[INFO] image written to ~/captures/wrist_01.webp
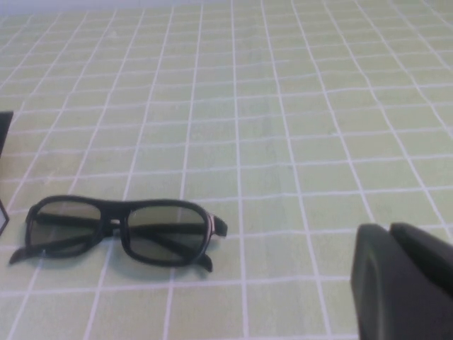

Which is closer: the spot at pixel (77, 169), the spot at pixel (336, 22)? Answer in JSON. {"result": "spot at pixel (77, 169)"}
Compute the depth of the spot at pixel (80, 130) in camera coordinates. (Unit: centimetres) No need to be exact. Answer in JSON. {"result_cm": 45}
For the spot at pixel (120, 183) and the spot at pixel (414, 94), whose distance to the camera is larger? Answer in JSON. {"result": "spot at pixel (414, 94)"}
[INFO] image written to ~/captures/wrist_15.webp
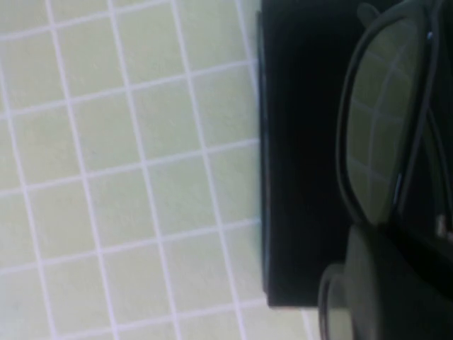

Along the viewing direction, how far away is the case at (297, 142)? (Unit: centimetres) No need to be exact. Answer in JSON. {"result_cm": 24}
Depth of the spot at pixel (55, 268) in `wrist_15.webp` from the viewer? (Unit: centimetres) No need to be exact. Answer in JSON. {"result_cm": 27}
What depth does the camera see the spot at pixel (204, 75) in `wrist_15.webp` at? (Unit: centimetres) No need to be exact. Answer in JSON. {"result_cm": 27}
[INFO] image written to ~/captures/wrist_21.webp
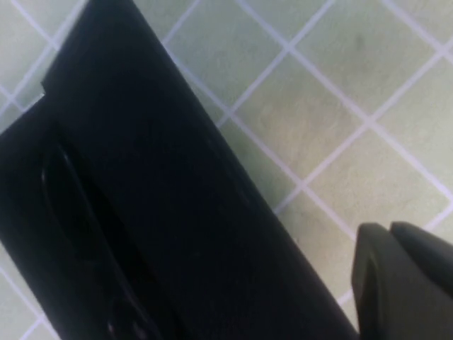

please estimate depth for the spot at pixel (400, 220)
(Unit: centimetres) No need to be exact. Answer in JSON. {"result_cm": 19}
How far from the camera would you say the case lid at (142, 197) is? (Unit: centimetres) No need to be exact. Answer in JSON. {"result_cm": 17}
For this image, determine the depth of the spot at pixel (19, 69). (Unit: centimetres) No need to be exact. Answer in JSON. {"result_cm": 25}
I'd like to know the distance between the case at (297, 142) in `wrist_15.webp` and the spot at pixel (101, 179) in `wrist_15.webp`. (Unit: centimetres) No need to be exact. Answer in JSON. {"result_cm": 12}
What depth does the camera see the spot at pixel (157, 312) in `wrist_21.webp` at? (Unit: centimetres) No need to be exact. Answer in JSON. {"result_cm": 18}
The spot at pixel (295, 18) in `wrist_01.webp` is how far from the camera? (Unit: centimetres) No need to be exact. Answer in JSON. {"result_cm": 65}
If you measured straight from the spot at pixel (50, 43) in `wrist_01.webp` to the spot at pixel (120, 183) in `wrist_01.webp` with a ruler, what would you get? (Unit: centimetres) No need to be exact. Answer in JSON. {"result_cm": 37}
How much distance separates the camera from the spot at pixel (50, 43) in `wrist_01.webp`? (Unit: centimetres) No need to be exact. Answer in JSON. {"result_cm": 64}
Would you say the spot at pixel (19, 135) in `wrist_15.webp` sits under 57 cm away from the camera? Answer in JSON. {"result": true}
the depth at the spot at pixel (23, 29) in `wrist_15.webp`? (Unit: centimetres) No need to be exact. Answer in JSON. {"result_cm": 27}
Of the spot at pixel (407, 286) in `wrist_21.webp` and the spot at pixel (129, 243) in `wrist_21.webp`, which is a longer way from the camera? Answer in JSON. {"result": "spot at pixel (129, 243) in `wrist_21.webp`"}
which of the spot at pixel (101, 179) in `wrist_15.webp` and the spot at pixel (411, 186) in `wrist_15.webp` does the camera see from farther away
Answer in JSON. {"result": "spot at pixel (101, 179) in `wrist_15.webp`"}
